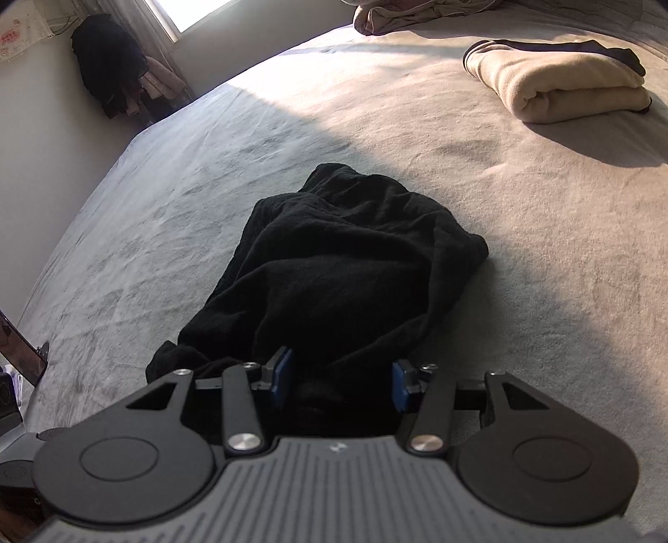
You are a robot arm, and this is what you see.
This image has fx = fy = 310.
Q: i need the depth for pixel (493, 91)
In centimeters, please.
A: 28.6 centimeters.
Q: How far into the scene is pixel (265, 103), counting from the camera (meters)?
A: 0.602 meters.
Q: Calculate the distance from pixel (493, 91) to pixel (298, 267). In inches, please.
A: 12.6 inches.
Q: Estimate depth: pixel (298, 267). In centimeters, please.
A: 15.9 centimeters.
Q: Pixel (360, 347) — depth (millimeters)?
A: 133 millimeters.
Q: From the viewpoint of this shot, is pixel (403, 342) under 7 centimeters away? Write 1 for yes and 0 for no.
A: 0
